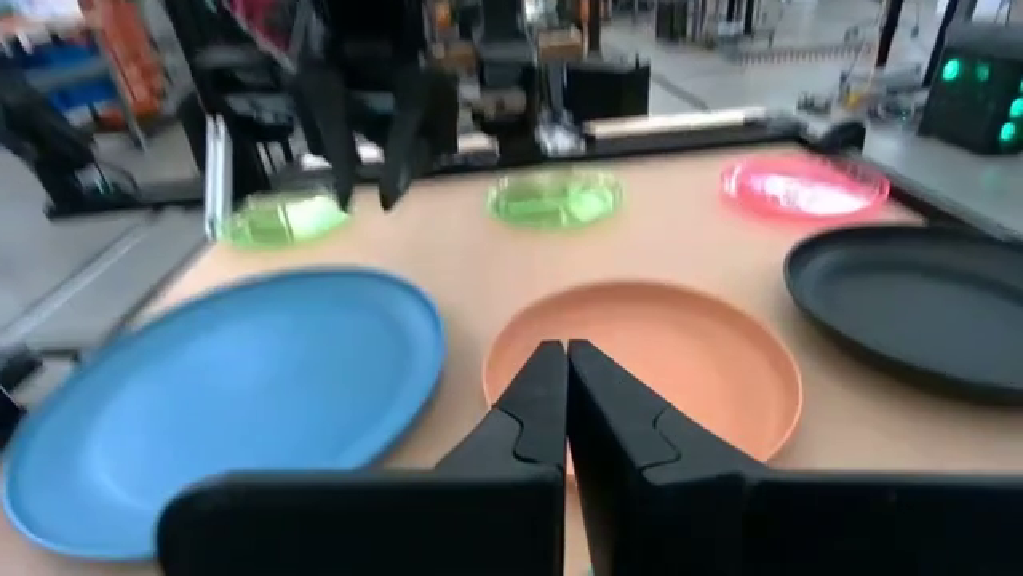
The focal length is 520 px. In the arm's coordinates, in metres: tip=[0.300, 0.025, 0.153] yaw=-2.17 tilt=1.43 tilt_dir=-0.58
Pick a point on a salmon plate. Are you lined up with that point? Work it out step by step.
Salmon plate: pixel (672, 360)
Going straight down, the gripper lands: below the picture
Offset right in the picture ~ 0.081 m
Offset up in the picture ~ 0.198 m
Picture right, in the arm's axes = (cos(yaw), sin(yaw)) = (cos(-2.17), sin(-2.17)) = (-0.564, -0.826)
Picture up, in the arm's axes = (-sin(yaw), cos(yaw)) = (0.826, -0.564)
Move = offset right * picture right + offset up * picture up = 0.081 * (-0.564, -0.826) + 0.198 * (0.826, -0.564) = (0.118, -0.179) m
New position = tip + move = (0.300, 0.025) + (0.118, -0.179) = (0.418, -0.154) m
Distance to move = sqrt(0.118**2 + (-0.179)**2) = 0.214 m
Lined up (within 0.02 m)? 0.214 >= 0.02, so no
